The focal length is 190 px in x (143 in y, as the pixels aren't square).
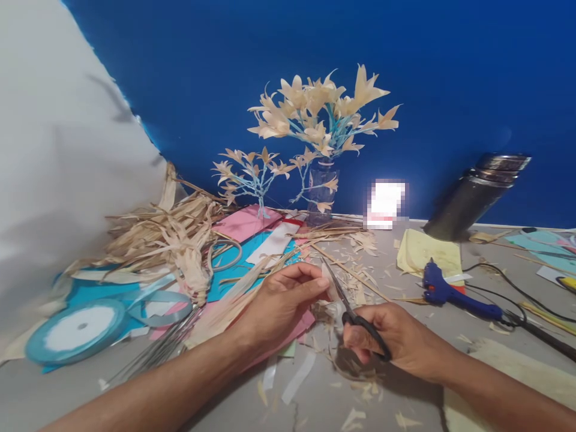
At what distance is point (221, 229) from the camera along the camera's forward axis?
45.3 cm

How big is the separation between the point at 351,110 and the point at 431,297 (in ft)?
1.358

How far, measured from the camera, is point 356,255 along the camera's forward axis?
39.7 cm

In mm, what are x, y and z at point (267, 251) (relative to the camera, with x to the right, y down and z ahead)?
(-40, 97, 403)

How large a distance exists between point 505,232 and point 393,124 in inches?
21.13

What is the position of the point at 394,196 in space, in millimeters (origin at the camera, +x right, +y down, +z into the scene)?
(261, -62, 429)

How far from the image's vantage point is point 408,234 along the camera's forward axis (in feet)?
1.464

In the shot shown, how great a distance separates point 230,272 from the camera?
0.378 m

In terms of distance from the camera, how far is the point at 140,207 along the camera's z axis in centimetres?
44.8

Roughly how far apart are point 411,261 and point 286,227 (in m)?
0.297

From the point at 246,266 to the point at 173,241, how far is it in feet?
0.456

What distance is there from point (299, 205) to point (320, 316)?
1.147ft

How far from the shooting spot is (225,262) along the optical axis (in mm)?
397

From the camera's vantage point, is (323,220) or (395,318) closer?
(395,318)

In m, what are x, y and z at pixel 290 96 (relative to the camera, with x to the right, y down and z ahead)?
(0.004, -0.207, 0.247)

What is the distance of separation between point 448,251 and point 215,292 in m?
0.499

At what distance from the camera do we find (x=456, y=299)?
0.922 feet

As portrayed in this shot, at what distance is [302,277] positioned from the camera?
258mm

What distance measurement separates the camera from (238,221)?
0.470 m

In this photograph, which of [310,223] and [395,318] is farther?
[310,223]
